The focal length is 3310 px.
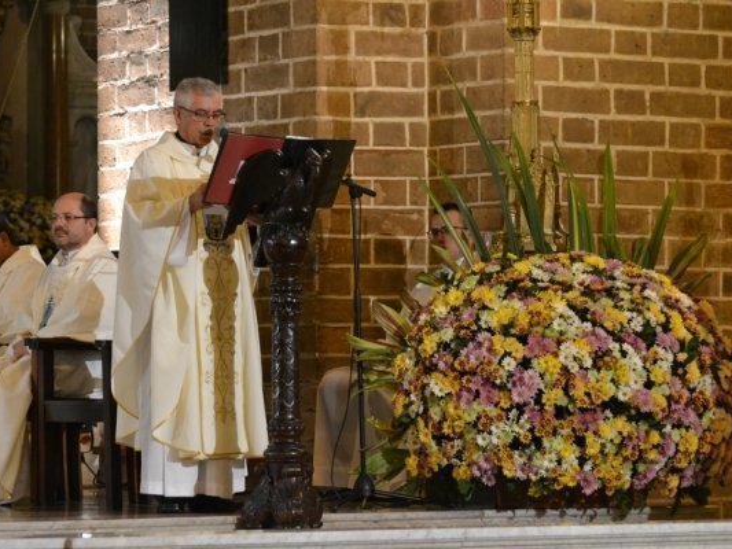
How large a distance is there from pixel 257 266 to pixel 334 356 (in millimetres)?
3304

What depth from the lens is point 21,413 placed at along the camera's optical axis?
15.3 meters

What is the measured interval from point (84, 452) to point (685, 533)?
857 cm

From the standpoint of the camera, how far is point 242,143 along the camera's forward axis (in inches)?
474

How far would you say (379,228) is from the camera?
16.3 meters

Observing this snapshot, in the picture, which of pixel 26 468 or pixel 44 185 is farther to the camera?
pixel 44 185

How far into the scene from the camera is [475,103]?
16.1 metres

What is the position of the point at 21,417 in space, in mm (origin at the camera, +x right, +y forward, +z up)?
(-1594, 15292, -663)

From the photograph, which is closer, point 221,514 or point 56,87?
point 221,514

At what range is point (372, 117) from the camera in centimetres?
1636

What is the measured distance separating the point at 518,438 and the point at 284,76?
16.7 feet

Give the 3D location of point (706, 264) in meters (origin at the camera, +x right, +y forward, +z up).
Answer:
(1.71, 16.60, 0.05)

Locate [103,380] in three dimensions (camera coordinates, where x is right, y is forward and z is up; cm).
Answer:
(-113, 1426, -46)

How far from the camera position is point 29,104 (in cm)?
2874

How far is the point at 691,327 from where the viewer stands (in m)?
12.1

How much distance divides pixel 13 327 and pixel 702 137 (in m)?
3.58

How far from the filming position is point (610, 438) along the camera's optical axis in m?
11.7

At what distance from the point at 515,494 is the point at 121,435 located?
2362mm

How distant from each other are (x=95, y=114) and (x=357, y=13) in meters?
12.3

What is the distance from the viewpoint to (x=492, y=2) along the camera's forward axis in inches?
632

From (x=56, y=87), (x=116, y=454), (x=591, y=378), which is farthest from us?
(x=56, y=87)

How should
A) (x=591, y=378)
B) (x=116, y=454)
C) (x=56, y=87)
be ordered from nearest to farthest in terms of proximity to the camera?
1. (x=591, y=378)
2. (x=116, y=454)
3. (x=56, y=87)
